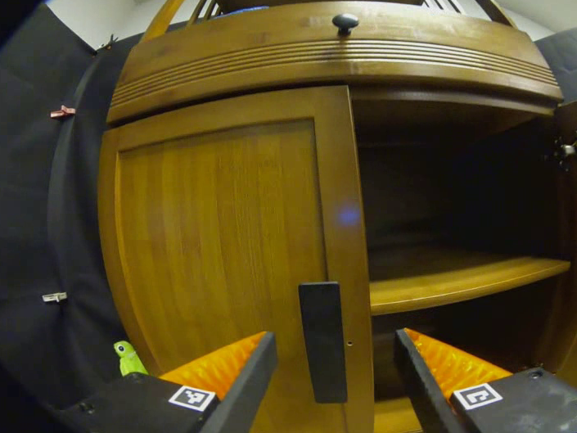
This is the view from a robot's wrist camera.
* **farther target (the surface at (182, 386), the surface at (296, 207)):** The surface at (296, 207)
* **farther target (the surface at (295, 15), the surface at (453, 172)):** The surface at (453, 172)
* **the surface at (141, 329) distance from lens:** 245 mm
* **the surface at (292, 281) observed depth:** 228 mm
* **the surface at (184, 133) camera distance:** 236 mm
